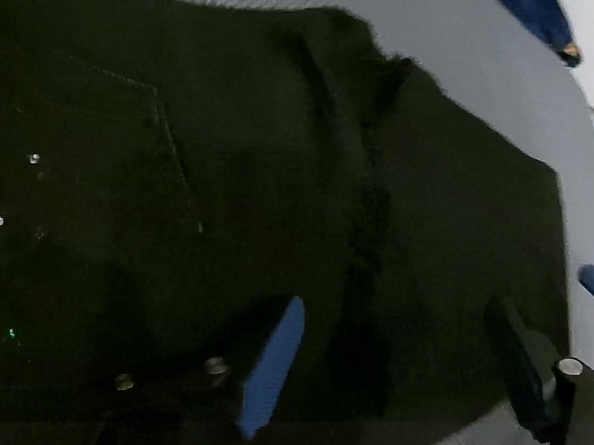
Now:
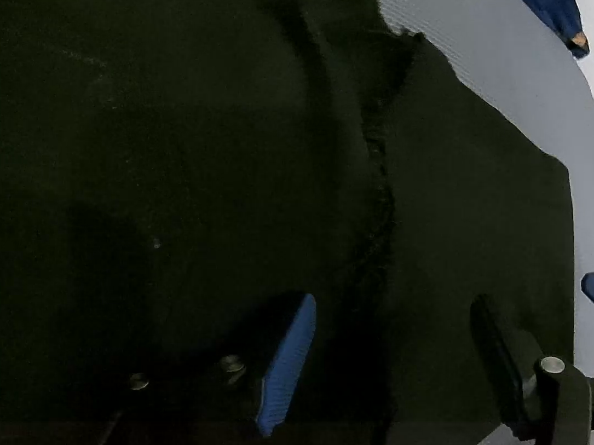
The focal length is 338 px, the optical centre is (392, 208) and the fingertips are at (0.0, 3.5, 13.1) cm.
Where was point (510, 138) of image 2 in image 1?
[500, 147]
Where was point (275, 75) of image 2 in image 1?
[282, 102]
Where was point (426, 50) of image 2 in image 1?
[417, 71]
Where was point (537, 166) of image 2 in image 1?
[528, 172]
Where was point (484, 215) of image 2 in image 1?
[479, 215]
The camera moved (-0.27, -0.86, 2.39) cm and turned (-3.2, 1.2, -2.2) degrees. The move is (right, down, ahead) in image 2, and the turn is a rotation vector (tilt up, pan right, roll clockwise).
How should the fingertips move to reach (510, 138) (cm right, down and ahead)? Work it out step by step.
Same point in image 1: (500, 147)
Lens distortion: small
With the camera's turn undone = (500, 147) rotated by (3.2, -1.2, 2.2) degrees = (496, 132)
Disparity in x = 496 − 510 = -14 px
Pixels from centre = 496 − 392 = 104 px
Depth = (focal length × move right − pixels from centre × move ahead) ÷ disparity = (338 × (-0.27) − 104 × 2.39) ÷ (-14) = (-91.26 − 248.56) ÷ (-14) = -339.82 ÷ (-14) = 24.3 cm
Right of the camera ≈ 9.0 cm
Down from the camera ≈ -5.4 cm
Offset = (right, down, depth) − fingertips = (9.0, -5.4, 24.3) − (0.0, 3.5, 13.1) = (9.0, -8.9, 11.2) cm
Between the fingers? no
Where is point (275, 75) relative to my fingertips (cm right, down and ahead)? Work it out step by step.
Same point in image 1: (282, 102)
Lens distortion: too large to triangulate
Depth by eye ≈ 11.5 cm
Right of the camera ≈ -4.4 cm
Down from the camera ≈ -5.0 cm
Offset = (right, down, depth) − fingertips = (-4.4, -5.0, 11.5) − (0.0, 3.5, 13.1) = (-4.4, -8.5, -1.6) cm
Between the fingers? no
